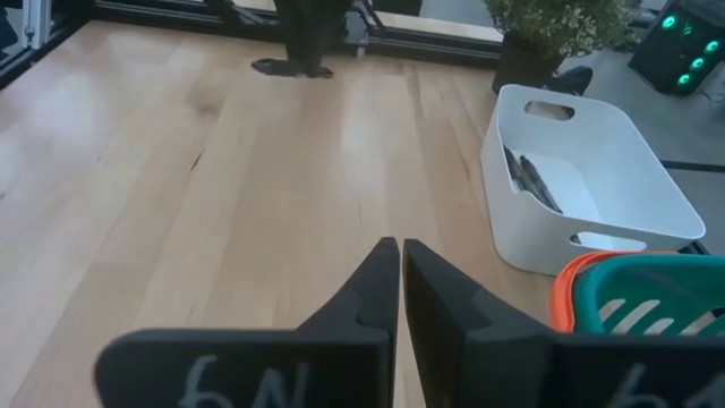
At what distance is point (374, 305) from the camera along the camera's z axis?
0.07m

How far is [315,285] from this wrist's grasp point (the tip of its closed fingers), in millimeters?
189

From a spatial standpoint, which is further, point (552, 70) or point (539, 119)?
point (552, 70)

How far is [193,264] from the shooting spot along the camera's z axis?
283mm

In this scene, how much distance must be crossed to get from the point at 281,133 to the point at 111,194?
0.17m

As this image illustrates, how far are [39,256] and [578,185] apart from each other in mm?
510

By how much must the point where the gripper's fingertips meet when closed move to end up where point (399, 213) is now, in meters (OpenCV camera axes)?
(0.025, -0.008, 0.242)

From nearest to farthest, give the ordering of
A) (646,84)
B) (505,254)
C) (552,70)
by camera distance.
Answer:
(505,254) → (552,70) → (646,84)

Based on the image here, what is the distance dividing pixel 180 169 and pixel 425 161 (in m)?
0.25

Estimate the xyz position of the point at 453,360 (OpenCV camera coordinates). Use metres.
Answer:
(0.017, 0.029, 0.066)

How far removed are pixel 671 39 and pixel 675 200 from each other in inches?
122.15

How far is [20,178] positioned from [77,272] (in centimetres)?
12.4

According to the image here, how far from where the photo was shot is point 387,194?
0.37 m

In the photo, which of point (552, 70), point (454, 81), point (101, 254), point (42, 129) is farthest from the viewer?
point (454, 81)

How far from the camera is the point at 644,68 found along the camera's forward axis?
2700mm

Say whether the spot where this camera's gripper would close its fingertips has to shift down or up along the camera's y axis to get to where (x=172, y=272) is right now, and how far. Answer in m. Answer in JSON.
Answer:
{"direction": "down", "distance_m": 0.034}

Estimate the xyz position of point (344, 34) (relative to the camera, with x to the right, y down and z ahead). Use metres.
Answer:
(-0.026, -0.252, 0.550)

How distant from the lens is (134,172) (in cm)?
33.9

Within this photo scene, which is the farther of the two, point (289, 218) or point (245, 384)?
point (289, 218)

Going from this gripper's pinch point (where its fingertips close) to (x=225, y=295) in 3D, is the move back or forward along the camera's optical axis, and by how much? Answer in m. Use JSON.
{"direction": "forward", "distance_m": 0.161}

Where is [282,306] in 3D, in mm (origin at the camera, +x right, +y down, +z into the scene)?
(-59, 76, 270)

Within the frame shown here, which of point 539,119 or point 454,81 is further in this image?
point 454,81

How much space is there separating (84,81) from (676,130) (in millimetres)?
2869

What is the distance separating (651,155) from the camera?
337 millimetres

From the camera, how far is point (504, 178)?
1.091ft

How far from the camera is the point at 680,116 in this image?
2.34 m

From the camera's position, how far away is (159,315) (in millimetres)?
253
